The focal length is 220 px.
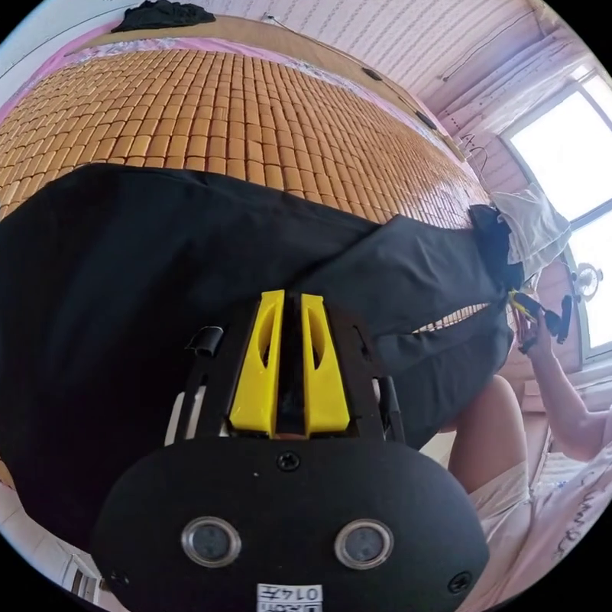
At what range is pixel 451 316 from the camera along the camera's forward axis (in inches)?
13.73

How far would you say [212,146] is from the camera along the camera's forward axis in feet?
0.707

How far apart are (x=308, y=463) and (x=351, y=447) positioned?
12 mm

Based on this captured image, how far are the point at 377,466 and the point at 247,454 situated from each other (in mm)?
34

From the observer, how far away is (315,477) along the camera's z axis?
0.045m

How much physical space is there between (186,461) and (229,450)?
1.3 centimetres

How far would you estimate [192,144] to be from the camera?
203 mm

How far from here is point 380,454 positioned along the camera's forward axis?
0.049m

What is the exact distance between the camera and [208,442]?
1.95 inches

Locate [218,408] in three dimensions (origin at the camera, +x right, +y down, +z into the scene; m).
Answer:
(-0.028, 0.034, 0.063)

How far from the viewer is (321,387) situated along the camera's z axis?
0.242 feet

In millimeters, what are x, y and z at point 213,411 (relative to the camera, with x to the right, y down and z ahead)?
(-30, 35, 62)

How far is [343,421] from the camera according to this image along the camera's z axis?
6.4 cm

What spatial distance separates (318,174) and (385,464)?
34.0 cm

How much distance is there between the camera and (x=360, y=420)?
0.208 feet

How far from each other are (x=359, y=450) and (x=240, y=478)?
0.104ft

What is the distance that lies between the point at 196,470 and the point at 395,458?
53mm

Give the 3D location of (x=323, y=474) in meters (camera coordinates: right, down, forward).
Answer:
(0.005, 0.043, 0.046)
